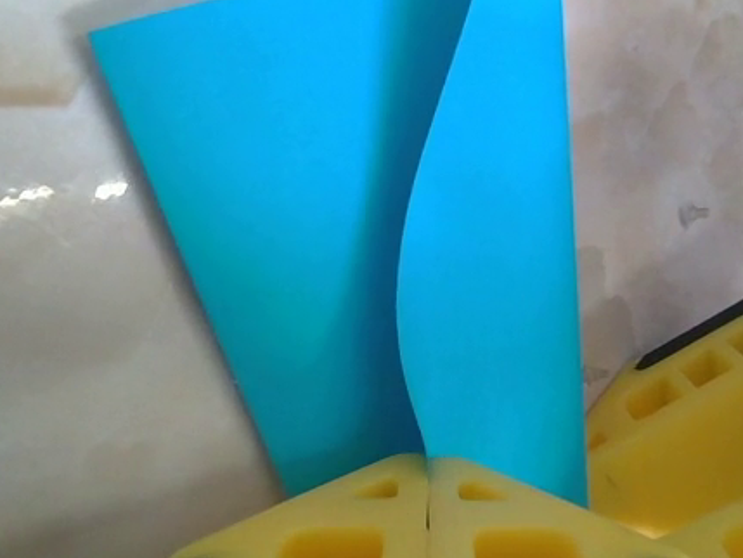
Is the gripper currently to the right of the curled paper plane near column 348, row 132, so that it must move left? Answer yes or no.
yes
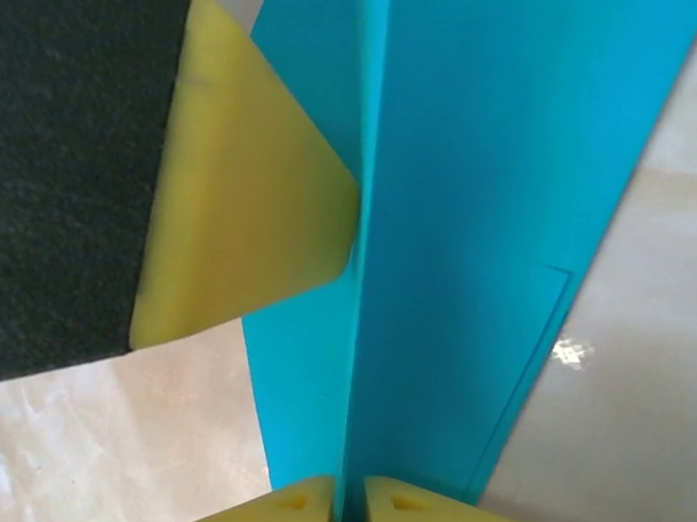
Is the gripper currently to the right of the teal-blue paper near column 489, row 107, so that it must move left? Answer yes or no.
no
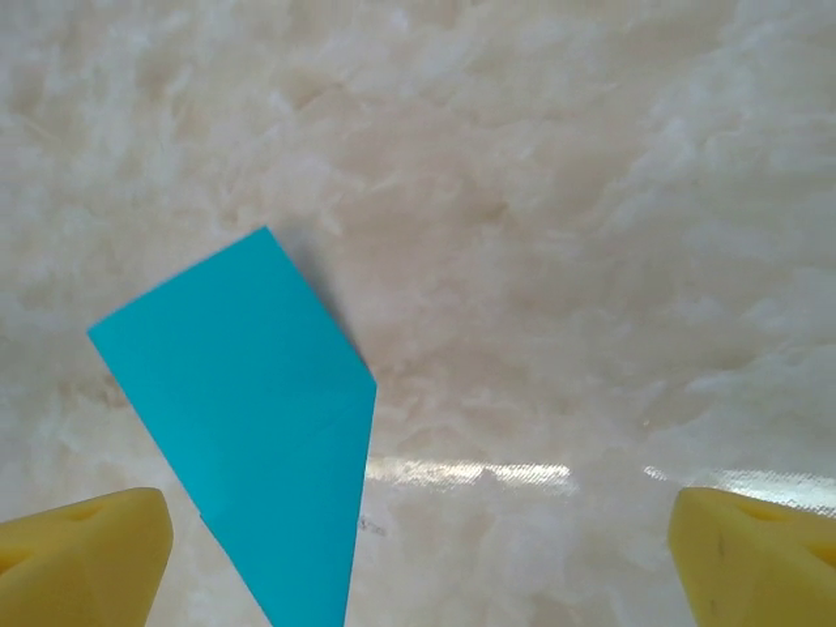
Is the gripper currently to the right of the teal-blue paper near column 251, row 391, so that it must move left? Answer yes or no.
yes
